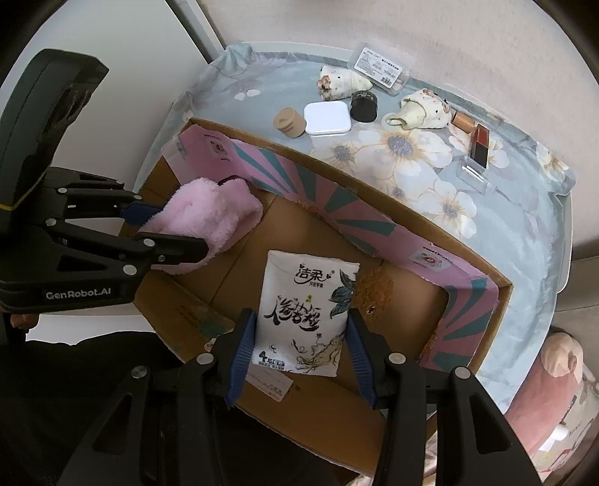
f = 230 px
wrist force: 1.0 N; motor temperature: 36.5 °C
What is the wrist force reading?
The wrist force reading is 1.0 N.
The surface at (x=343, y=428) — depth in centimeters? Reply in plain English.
It's about 12.1cm away.
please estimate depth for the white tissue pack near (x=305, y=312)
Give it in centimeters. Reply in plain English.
Its depth is about 11.6cm.
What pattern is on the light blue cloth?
large pale flowers
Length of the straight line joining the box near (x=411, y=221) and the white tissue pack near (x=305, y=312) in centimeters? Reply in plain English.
About 8.3cm.
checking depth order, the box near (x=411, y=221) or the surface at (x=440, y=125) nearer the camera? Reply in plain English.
The box near (x=411, y=221) is the nearer one.
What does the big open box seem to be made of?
brown cardboard
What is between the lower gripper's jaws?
a white tissue pack
